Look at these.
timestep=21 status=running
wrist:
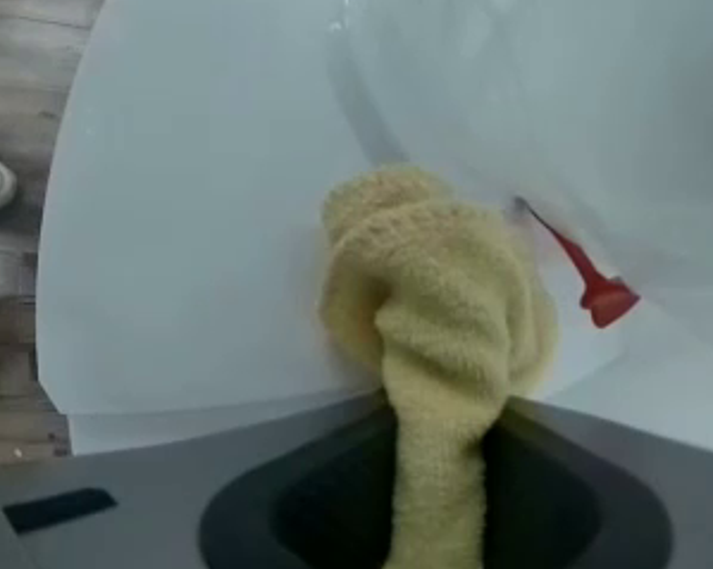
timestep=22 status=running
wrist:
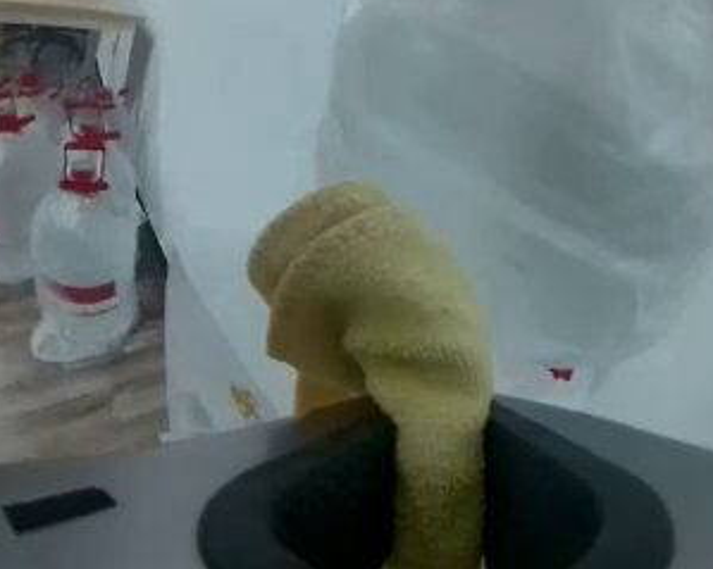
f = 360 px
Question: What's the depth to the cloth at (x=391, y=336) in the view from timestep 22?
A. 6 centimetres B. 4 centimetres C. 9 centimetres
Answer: C.

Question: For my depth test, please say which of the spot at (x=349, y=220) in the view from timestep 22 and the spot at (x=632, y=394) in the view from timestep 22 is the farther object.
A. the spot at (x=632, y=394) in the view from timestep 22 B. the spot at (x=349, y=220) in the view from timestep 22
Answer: A.

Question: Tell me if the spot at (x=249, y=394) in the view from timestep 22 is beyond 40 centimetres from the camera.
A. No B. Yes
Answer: A.

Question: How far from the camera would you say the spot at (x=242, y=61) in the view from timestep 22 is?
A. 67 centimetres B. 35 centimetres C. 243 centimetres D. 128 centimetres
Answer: A.

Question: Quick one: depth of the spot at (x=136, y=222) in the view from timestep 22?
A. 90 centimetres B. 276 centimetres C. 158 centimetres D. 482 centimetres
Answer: A.

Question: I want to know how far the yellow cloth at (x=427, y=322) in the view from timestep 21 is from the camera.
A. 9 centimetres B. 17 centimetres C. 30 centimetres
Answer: A.

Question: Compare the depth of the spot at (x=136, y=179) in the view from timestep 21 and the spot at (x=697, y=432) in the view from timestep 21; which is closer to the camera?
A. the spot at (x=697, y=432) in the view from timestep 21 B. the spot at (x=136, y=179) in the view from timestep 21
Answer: B.

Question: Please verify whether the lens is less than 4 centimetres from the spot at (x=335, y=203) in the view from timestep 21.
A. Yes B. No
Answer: B.

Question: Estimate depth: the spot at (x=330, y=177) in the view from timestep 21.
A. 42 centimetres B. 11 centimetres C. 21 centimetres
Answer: B.

